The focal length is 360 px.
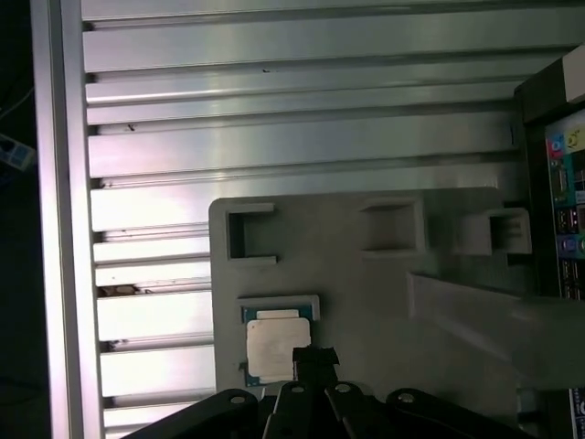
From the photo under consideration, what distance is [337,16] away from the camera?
27.5cm

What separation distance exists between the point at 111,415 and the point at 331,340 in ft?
0.55

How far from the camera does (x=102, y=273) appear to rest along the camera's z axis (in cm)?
26.2

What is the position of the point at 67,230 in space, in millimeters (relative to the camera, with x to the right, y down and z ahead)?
(-165, 5, 262)

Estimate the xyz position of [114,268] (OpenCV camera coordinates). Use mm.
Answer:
(-130, 32, 262)

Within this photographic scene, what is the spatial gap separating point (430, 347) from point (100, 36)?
336 mm

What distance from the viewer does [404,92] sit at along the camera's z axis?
274 millimetres

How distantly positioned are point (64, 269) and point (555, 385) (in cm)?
29.2

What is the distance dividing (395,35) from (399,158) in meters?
0.10

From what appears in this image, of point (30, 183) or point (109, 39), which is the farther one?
point (30, 183)

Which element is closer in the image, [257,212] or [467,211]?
[257,212]

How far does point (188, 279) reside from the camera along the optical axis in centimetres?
26.4

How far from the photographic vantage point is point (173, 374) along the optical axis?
0.26m

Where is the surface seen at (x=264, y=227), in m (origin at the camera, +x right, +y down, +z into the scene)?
(-0.020, 0.002, 0.260)

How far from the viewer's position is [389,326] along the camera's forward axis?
26.0cm

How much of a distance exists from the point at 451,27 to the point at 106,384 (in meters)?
0.37

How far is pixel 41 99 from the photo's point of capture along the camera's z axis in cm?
26.5

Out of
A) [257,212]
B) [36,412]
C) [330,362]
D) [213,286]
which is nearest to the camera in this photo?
[330,362]

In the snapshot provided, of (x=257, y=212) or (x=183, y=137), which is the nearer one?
(x=257, y=212)

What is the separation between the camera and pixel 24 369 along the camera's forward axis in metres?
1.05

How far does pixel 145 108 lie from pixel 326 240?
0.17m

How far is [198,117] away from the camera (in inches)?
10.57

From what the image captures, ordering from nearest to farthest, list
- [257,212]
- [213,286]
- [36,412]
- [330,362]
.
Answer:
1. [330,362]
2. [257,212]
3. [213,286]
4. [36,412]
